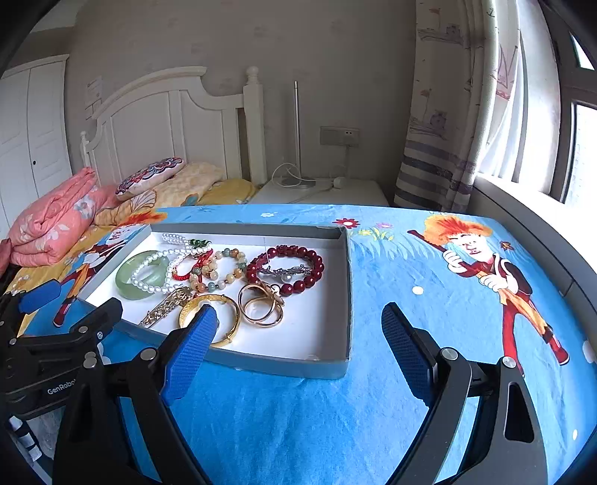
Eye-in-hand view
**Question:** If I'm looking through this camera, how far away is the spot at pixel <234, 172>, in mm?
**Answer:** approx. 1078mm

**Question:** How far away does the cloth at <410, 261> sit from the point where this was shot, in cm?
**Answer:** approx. 25.9cm

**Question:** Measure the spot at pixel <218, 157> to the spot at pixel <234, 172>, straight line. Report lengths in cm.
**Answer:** approx. 11.9cm

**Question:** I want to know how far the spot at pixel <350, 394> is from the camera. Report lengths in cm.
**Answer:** approx. 13.6cm

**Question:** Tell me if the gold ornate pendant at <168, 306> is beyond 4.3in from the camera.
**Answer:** yes

